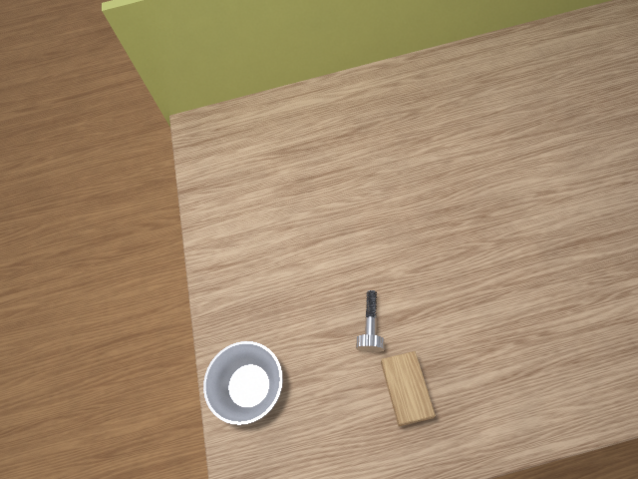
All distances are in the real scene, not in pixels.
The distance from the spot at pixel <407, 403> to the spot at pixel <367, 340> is 3.6 inches.
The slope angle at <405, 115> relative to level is 0°.
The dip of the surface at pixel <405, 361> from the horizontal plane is 0°.
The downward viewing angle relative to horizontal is 62°.
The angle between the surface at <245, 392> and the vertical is 90°.
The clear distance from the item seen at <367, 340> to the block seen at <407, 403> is 0.5 inches.
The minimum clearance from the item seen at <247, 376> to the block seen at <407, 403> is 5.2 inches.
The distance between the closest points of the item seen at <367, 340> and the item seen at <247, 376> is 4.2 inches.
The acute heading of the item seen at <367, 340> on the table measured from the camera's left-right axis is 85°.
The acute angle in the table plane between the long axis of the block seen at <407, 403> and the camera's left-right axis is 78°.
